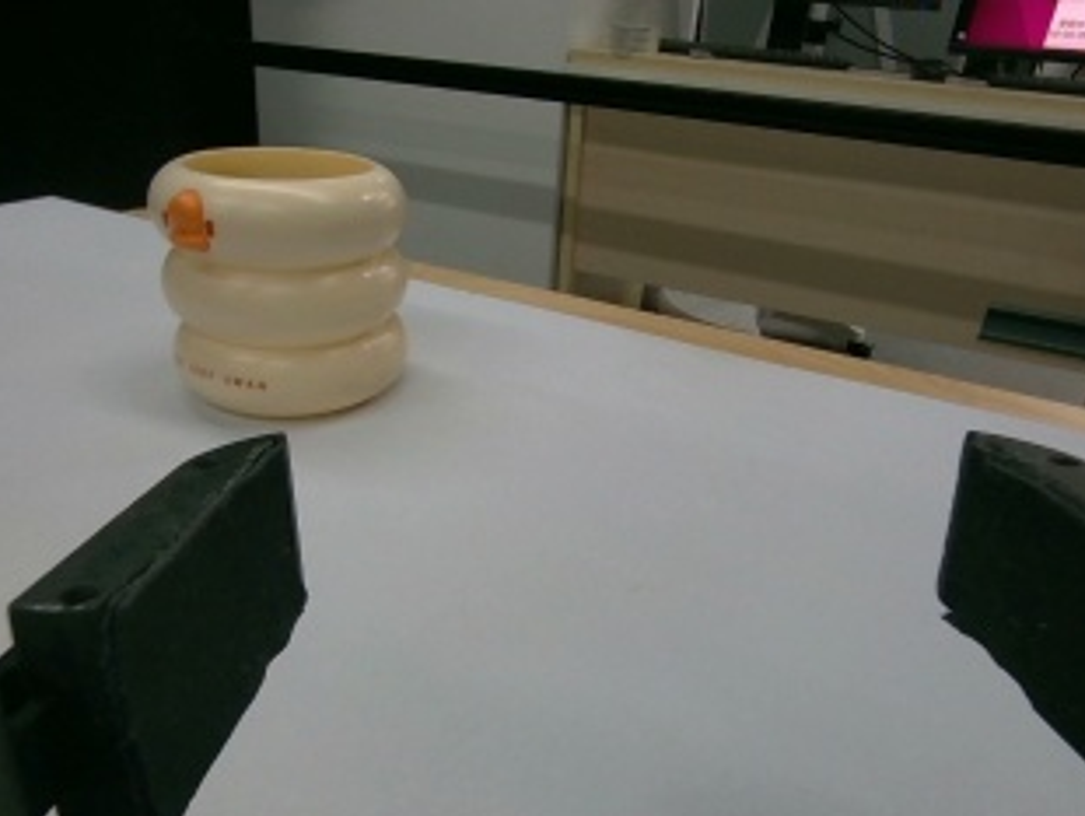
(1) In the real world, how wide is the cup at pixel <288, 285>, in centimetres?
Solution: Approx. 9.6 cm.
